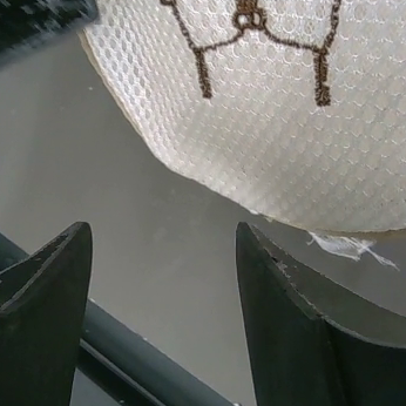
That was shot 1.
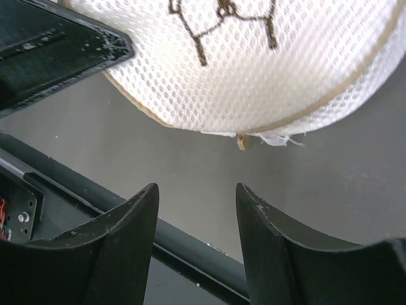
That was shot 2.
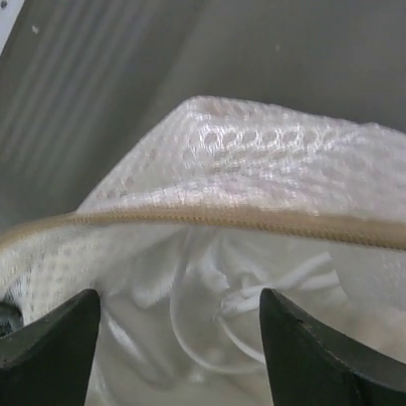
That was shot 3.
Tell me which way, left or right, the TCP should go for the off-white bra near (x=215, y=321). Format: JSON {"value": "right"}
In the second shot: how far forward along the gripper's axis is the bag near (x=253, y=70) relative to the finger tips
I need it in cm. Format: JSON {"value_cm": 4.1}
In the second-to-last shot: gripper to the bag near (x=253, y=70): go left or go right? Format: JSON {"value": "right"}
